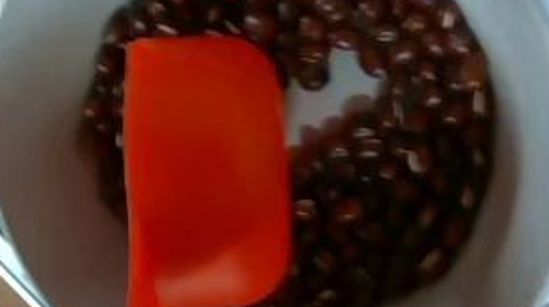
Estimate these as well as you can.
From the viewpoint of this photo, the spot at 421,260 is fifteen centimetres away.
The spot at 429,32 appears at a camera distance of fourteen centimetres.
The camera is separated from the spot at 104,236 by seventeen centimetres.
